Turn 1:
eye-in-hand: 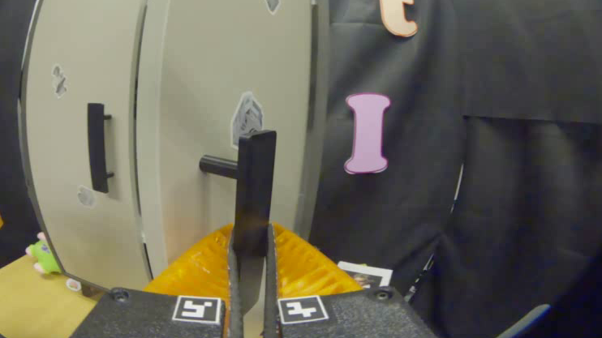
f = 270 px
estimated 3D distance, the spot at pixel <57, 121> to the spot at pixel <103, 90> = 54 mm.
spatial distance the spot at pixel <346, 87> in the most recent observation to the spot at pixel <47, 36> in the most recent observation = 364 mm.
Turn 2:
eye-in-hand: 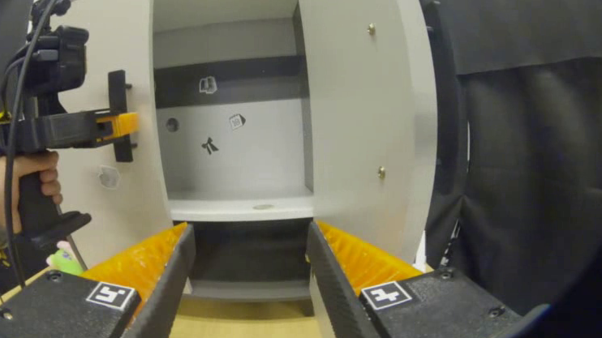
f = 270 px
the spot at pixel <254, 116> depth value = 266 mm.
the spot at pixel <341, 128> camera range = 109 mm.
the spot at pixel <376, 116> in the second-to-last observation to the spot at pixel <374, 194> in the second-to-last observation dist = 134 mm.
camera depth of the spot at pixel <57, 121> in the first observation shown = 120 mm.
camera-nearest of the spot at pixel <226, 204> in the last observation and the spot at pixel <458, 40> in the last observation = The spot at pixel <226, 204> in the last observation.
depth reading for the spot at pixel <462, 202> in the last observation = 423 mm.
